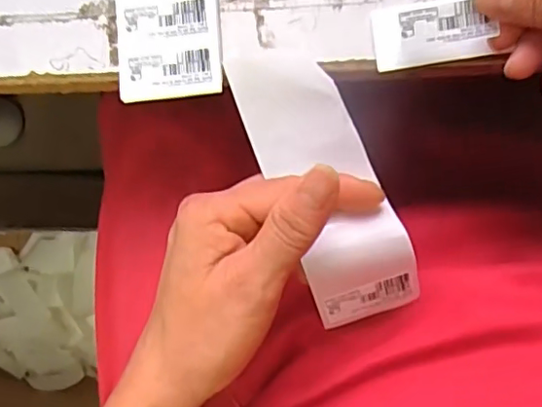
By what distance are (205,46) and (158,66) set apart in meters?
0.027

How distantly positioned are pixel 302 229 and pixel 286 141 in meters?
0.061

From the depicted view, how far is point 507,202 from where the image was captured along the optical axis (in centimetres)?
33.5

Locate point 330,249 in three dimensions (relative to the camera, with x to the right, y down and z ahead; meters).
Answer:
(0.027, 0.021, 0.266)

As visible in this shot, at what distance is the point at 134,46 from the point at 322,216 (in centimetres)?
14.1

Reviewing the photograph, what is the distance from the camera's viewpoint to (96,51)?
31.2 cm

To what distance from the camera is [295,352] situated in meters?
0.302

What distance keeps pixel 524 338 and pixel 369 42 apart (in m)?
0.160

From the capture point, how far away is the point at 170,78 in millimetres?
297

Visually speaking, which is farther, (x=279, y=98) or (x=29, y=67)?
(x=29, y=67)

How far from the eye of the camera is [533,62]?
0.261 metres

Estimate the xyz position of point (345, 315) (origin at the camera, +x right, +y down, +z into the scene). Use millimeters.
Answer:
(37, 56, 287)

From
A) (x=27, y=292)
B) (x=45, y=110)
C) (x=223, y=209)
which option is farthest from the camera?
(x=27, y=292)

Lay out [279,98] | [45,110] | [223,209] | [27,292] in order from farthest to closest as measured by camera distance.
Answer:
[27,292] > [45,110] > [279,98] > [223,209]

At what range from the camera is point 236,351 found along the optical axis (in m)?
0.235

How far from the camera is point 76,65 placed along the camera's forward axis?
31.2 cm

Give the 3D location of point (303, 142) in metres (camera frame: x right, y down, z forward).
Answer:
(0.016, -0.030, 0.282)

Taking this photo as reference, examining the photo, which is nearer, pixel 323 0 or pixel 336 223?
pixel 336 223

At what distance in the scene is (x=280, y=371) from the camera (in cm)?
29.9

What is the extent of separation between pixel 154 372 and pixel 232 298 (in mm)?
49

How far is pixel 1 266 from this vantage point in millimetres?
1057

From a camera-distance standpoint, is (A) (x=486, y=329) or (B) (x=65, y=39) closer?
(A) (x=486, y=329)

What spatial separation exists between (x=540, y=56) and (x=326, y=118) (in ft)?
0.330
